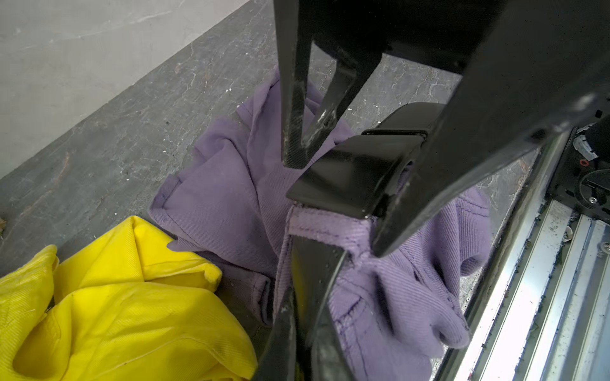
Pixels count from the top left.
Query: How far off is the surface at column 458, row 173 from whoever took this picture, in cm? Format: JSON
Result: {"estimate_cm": 5.4}
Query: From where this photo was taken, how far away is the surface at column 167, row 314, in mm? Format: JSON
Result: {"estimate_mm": 212}
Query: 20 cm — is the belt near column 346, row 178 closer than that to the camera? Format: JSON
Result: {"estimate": true}
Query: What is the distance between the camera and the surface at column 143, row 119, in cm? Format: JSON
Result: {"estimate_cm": 42.8}
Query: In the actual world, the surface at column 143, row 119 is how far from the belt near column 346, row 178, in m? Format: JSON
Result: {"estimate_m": 0.493}
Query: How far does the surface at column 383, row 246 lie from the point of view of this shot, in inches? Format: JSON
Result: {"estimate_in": 3.1}
